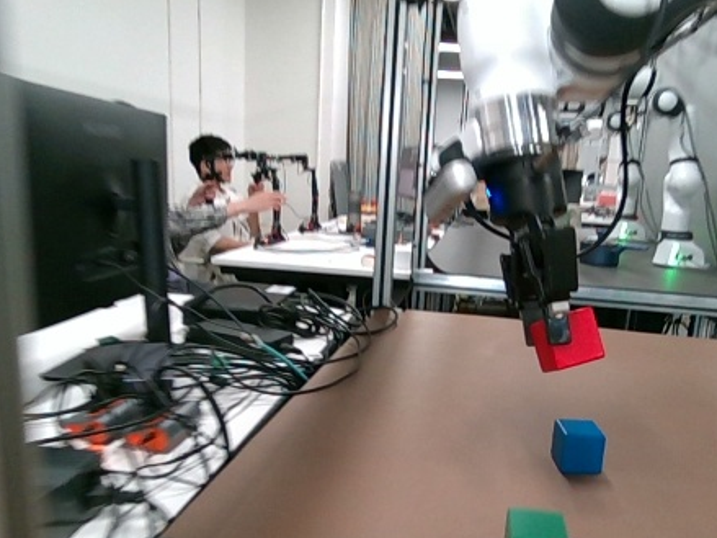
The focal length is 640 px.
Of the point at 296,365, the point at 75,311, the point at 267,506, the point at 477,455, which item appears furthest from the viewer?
the point at 296,365

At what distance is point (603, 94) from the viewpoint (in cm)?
62.4

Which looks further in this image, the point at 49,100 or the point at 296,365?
the point at 296,365

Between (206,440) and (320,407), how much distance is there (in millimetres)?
184

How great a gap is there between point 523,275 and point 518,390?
17.45 inches

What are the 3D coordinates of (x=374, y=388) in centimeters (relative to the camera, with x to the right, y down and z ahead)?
(2.7, 18.9, 99.2)

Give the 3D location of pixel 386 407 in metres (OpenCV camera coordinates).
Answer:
(0.041, 0.201, 0.906)

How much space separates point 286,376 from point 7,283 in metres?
0.732

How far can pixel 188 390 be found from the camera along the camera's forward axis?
2.630 feet

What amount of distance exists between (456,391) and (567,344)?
386 mm

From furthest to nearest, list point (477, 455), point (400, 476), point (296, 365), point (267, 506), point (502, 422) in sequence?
point (296, 365) → point (502, 422) → point (477, 455) → point (400, 476) → point (267, 506)

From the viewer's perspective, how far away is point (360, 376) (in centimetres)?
104.5

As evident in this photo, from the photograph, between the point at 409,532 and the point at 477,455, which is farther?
the point at 477,455

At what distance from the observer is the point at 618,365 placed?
1168 mm

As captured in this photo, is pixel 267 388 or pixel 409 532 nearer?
pixel 409 532

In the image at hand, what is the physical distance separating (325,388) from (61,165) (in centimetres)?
48.6

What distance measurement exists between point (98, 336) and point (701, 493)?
3.365ft

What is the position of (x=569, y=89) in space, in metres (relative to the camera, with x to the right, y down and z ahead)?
(0.206, -0.175, 0.617)

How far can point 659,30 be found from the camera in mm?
534

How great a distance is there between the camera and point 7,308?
30.0 cm

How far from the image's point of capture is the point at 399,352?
1.198 meters

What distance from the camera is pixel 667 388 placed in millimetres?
1044

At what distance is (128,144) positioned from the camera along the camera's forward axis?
1082mm
